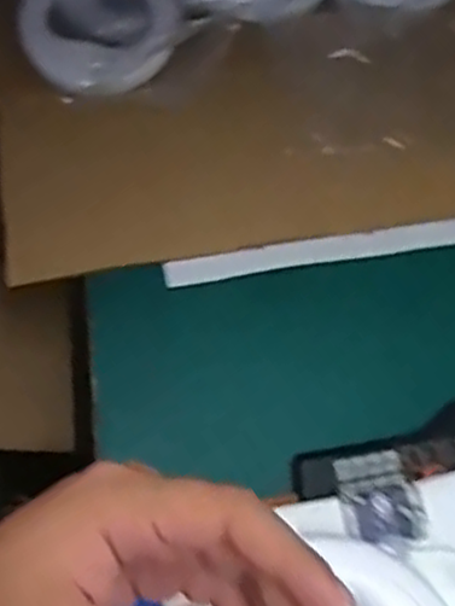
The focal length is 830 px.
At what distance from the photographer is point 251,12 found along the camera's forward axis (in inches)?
28.85

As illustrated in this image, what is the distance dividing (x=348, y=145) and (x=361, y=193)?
4.3 centimetres

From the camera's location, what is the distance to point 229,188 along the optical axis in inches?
26.94

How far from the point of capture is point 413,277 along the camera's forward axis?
72.9 cm

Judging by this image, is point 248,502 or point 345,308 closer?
point 248,502

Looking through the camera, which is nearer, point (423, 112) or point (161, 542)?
point (161, 542)

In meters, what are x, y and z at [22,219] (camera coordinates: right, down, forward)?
(-0.164, -0.068, 0.661)

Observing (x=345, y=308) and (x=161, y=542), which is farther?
(x=345, y=308)

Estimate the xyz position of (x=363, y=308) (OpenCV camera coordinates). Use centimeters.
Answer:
(12.1, 0.3, 74.8)

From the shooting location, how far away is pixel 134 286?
0.651 meters

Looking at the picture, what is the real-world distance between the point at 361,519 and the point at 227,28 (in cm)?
40.4

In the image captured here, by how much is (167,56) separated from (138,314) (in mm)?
215

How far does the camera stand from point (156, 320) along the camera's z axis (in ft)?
2.232

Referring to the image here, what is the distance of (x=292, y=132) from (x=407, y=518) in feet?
1.160

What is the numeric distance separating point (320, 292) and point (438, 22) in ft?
0.896

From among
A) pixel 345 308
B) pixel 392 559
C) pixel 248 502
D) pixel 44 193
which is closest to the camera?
pixel 248 502

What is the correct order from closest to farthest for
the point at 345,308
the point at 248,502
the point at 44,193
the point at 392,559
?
the point at 248,502
the point at 392,559
the point at 44,193
the point at 345,308

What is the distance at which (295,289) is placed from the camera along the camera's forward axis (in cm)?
69.6

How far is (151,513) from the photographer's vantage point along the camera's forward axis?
0.914 ft

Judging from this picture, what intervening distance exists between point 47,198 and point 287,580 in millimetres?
458

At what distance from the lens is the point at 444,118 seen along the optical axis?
71.0 centimetres

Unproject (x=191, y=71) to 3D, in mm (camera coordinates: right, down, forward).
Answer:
(-30, -190, 666)

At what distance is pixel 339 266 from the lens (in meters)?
0.689
